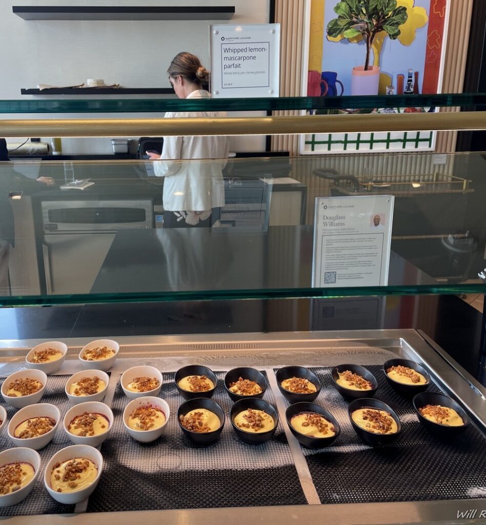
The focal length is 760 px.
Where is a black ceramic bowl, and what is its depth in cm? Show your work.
Location: (443, 402)
Edges: (415, 396), (464, 430)
Size in pixels = √((464 - 415)² + (430 - 396)²) = 60 px
Real size ≈ 10.7 cm
Distance from the camera = focal length · real size / size in pixels = 760 · 10.7 / 60 = 135.5 cm
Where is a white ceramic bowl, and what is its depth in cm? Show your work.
Location: (69, 456)
Edges: (59, 502), (87, 445)
Size in pixels = √((87 - 59)² + (502 - 445)²) = 64 px
Real size ≈ 10.3 cm
Distance from the camera = focal length · real size / size in pixels = 760 · 10.3 / 64 = 122.3 cm
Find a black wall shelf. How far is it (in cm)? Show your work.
Location: (124, 13)
Edges: (14, 13), (234, 13)
Size in pixels = 234 - 14 = 220 px
Real size ≈ 103.2 cm
Distance from the camera = focal length · real size / size in pixels = 760 · 103.2 / 220 = 356.5 cm
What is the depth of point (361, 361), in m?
1.522
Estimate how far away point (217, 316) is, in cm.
170.9
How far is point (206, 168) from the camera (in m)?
1.350
